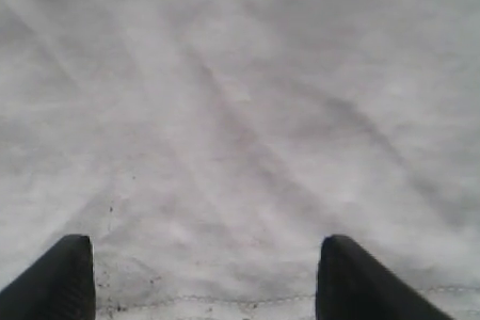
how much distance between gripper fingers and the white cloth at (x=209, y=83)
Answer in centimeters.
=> 5.6 centimeters
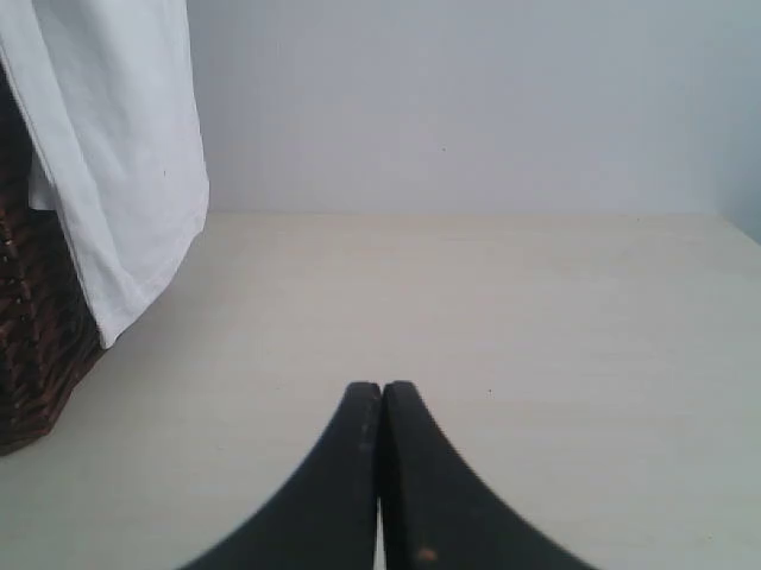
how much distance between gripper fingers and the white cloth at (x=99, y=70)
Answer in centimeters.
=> 29.0 centimeters
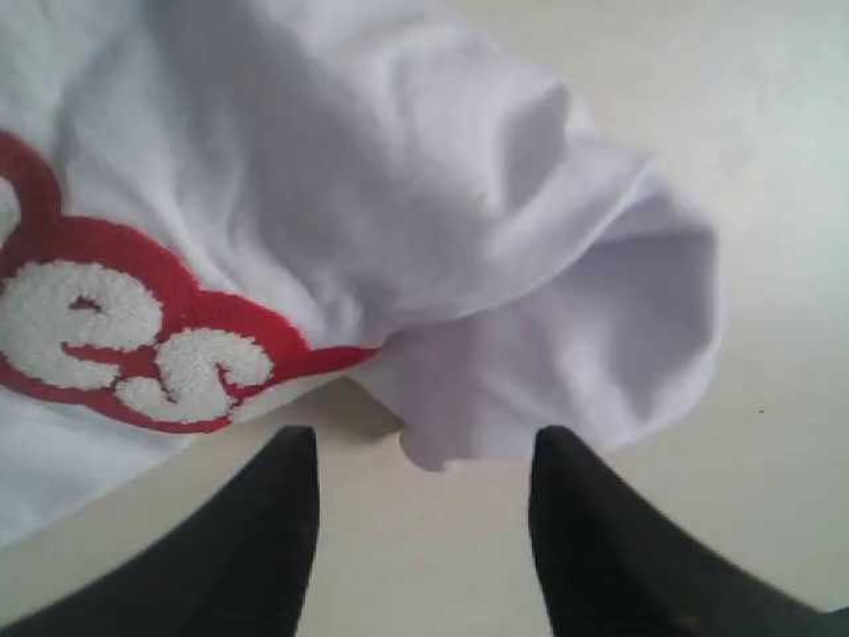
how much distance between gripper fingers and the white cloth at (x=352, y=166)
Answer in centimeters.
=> 8.2 centimeters
